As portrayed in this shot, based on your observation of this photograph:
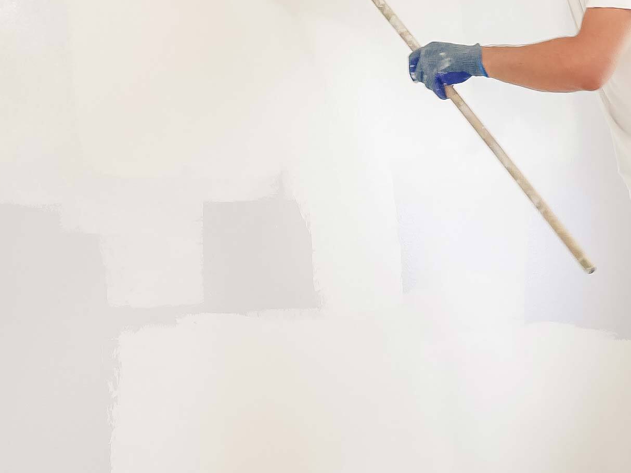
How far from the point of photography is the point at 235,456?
237 cm

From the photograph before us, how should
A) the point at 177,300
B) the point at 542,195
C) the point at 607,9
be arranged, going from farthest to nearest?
the point at 542,195 > the point at 177,300 > the point at 607,9

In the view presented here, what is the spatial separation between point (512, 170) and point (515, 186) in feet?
1.02

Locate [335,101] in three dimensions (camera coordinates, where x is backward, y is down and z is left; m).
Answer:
(-2.58, -0.30, -0.04)

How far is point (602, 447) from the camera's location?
9.18 feet

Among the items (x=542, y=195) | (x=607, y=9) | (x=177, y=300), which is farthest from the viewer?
(x=542, y=195)

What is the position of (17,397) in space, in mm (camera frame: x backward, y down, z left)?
(-2181, 314, 575)

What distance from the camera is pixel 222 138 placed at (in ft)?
8.01

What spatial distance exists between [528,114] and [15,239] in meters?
1.28

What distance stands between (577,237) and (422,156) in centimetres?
46

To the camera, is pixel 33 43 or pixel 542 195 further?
pixel 542 195

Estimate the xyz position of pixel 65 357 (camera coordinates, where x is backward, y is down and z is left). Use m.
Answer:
(-2.23, 0.24, 0.49)

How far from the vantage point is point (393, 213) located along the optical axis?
8.61ft

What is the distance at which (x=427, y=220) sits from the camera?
2.66 meters

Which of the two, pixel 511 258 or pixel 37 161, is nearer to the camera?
pixel 37 161

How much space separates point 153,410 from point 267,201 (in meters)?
0.51

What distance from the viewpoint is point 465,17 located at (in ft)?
9.04

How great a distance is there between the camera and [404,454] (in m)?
2.56

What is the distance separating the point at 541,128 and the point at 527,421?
0.69m

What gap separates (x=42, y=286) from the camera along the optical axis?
2.23 metres

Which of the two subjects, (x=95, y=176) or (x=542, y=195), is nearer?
(x=95, y=176)

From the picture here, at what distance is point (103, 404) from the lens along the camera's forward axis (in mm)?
2255

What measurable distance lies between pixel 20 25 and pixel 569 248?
47.0 inches
